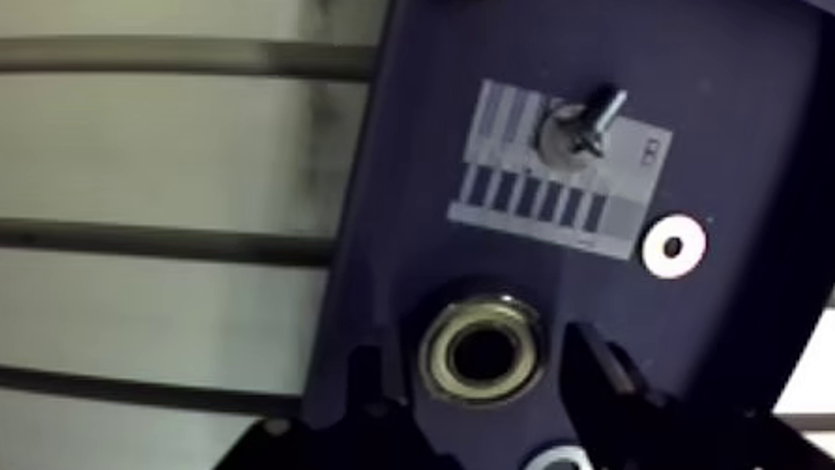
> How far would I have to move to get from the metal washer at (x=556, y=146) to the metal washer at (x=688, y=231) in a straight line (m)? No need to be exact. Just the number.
0.04
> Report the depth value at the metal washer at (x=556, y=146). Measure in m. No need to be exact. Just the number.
0.16
